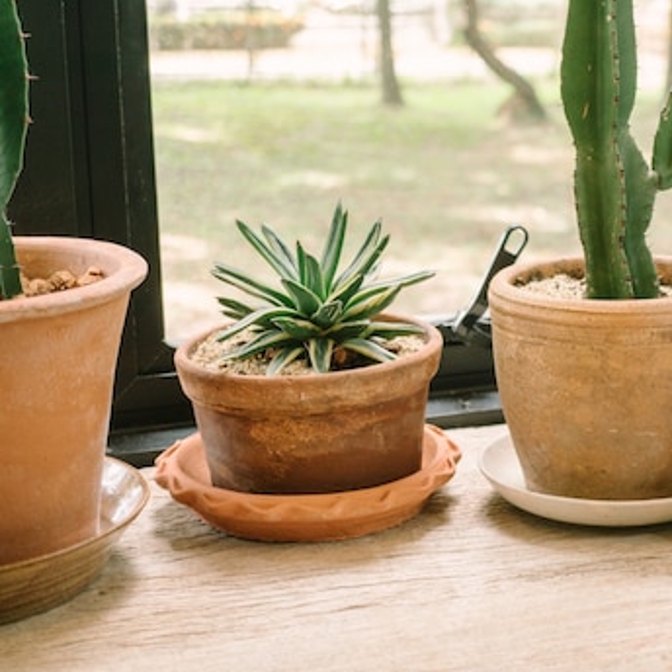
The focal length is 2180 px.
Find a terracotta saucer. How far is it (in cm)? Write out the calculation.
Location: (305, 508)
Opposite edges: (161, 485), (454, 473)
Span in the image = sqrt((454 - 161)**2 + (485 - 473)**2) = 293 px
Actual span ~ 18.2 cm
Depth = focal length * actual span / span in the image = 2180 * 18.2 / 293 = 135.4 cm
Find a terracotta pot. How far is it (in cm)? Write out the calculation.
Location: (311, 422)
Opposite edges: (200, 430), (422, 415)
Span in the image = sqrt((422 - 200)**2 + (430 - 415)**2) = 223 px
Actual span ~ 13.9 cm
Depth = focal length * actual span / span in the image = 2180 * 13.9 / 223 = 135.9 cm
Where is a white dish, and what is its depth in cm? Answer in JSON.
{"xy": [610, 508], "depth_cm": 135.6}
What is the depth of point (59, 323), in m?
1.228
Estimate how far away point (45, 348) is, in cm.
122.8
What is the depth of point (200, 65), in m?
1.600
